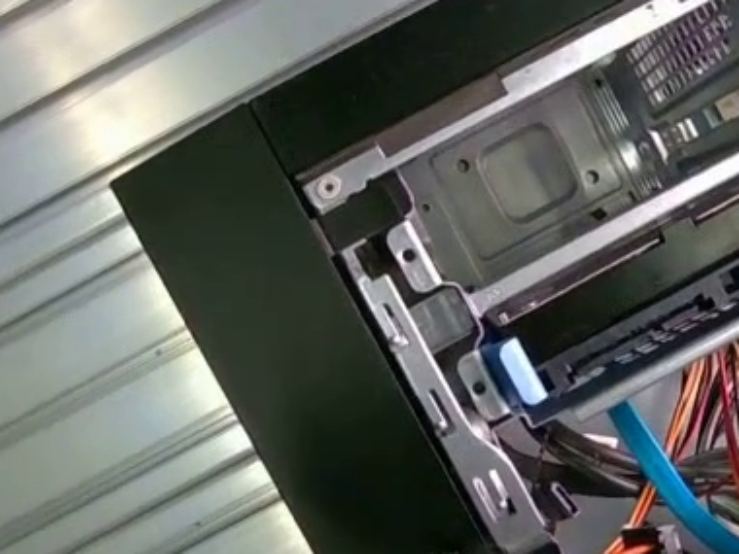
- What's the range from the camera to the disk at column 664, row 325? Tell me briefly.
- Its depth is about 186 mm.
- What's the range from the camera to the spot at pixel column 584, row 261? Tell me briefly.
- Its depth is about 189 mm.
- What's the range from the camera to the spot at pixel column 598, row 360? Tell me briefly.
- Its depth is about 188 mm.
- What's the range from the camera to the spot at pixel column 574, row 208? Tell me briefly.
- Its depth is about 337 mm.
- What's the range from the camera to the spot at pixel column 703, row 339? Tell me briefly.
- Its depth is about 191 mm.
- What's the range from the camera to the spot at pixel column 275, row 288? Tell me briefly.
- Its depth is about 173 mm.
